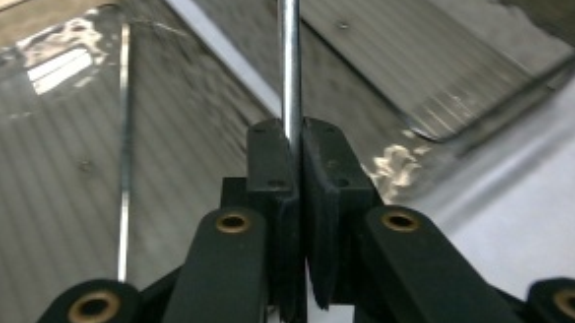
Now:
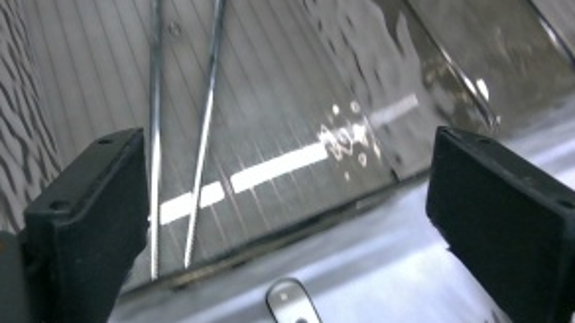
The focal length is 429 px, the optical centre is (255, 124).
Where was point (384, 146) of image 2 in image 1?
hidden
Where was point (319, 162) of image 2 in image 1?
hidden
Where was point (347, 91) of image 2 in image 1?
hidden
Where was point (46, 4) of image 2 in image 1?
out of view
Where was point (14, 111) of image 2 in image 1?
out of view
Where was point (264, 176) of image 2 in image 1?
hidden
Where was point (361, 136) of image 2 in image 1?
hidden
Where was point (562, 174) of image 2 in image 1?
[473, 219]
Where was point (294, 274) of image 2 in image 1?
out of view
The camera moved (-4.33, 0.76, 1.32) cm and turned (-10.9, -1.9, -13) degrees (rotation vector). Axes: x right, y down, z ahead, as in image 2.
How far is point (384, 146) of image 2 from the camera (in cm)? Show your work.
Match in image 1: hidden, so can't triangulate
Depth by eye ~ 21.4 cm
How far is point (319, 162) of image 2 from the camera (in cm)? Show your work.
Match in image 1: hidden, so can't triangulate
Depth by eye ~ 21.0 cm
